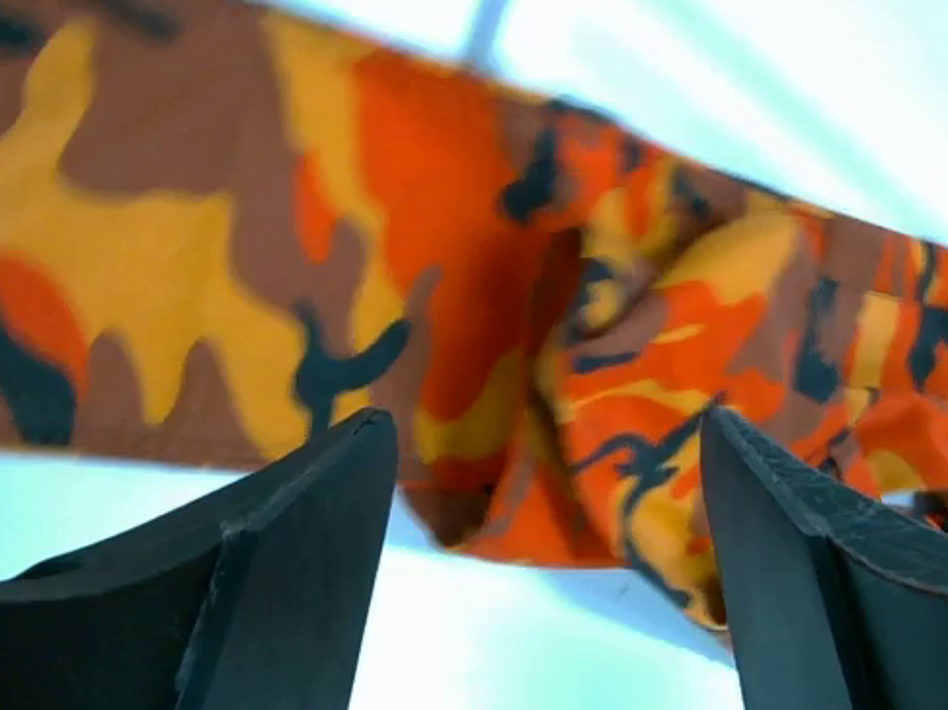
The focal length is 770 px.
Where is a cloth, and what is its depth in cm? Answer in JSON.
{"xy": [590, 309], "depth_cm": 32.6}
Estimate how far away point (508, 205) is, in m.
0.350
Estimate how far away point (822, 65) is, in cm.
45.0
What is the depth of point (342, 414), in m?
0.326
